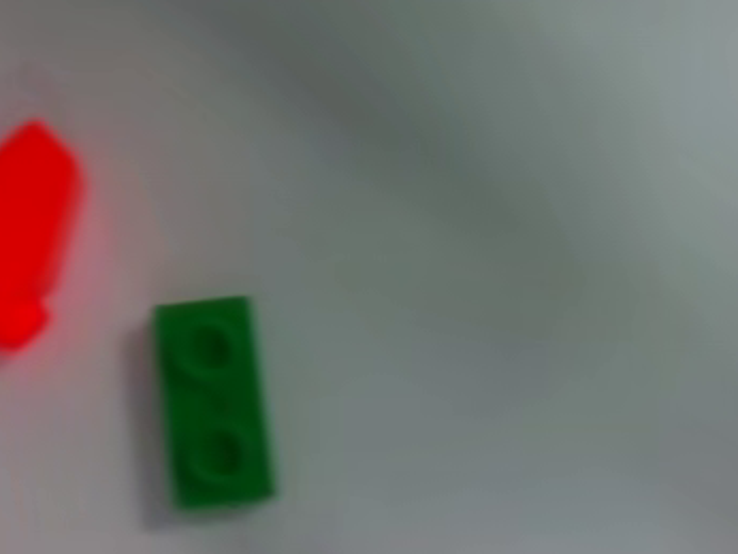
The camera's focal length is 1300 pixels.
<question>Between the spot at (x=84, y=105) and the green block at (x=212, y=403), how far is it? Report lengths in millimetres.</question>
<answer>55 mm.</answer>
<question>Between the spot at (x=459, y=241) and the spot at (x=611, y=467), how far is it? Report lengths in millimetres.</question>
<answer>44 mm.</answer>
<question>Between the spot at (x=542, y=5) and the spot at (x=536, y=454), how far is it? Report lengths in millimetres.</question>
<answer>78 mm.</answer>
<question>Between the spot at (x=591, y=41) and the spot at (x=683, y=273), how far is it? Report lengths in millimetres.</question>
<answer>43 mm.</answer>
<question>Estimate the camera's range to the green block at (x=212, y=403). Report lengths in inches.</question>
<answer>8.0 in.</answer>
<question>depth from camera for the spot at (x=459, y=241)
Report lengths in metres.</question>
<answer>0.217 m.</answer>
